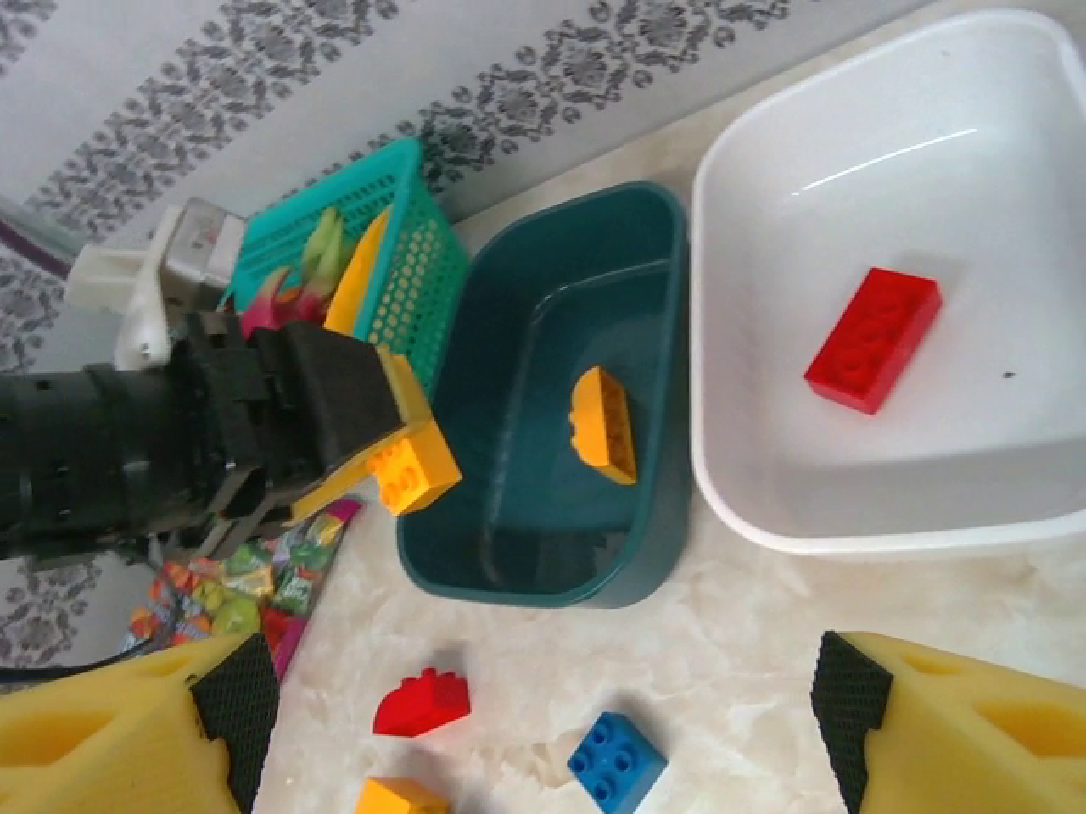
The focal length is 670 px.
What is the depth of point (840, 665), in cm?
8.6
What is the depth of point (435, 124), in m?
0.521
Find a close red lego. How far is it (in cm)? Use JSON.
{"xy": [888, 317], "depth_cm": 30.3}
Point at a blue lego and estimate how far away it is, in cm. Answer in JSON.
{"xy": [616, 763], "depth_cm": 29.7}
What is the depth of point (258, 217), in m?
0.617
